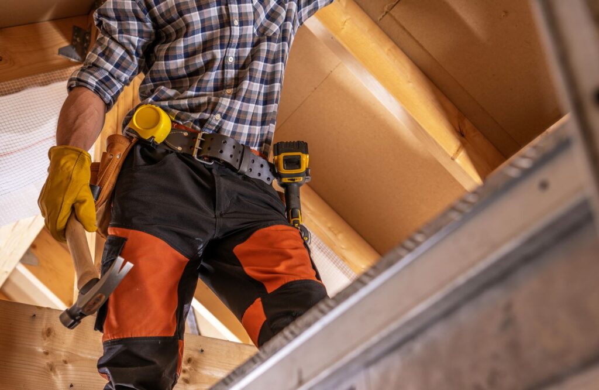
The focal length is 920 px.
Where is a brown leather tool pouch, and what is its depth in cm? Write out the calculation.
Pixel: (109, 177)
Endpoints: (98, 232), (119, 134)
Apparent size = √((119 - 98)² + (232 - 134)²) = 100 px
True size ≈ 18.8 cm
Depth = focal length · true size / apparent size = 920 · 18.8 / 100 = 173.0 cm
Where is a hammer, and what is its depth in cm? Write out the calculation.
Pixel: (89, 276)
Endpoints: (73, 212), (90, 314)
Apparent size = √((90 - 73)² + (314 - 212)²) = 103 px
True size ≈ 16.5 cm
Depth = focal length · true size / apparent size = 920 · 16.5 / 103 = 147.4 cm
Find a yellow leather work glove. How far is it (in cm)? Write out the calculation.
Pixel: (68, 191)
Endpoints: (64, 241), (69, 146)
Apparent size = √((69 - 64)² + (241 - 146)²) = 95 px
True size ≈ 16.8 cm
Depth = focal length · true size / apparent size = 920 · 16.8 / 95 = 162.7 cm
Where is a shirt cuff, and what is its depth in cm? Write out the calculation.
Pixel: (96, 84)
Endpoints: (73, 72), (119, 94)
Apparent size = √((119 - 73)² + (94 - 72)²) = 51 px
True size ≈ 10.0 cm
Depth = focal length · true size / apparent size = 920 · 10.0 / 51 = 180.4 cm
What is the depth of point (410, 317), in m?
1.036
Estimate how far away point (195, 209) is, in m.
1.691
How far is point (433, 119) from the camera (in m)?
2.261
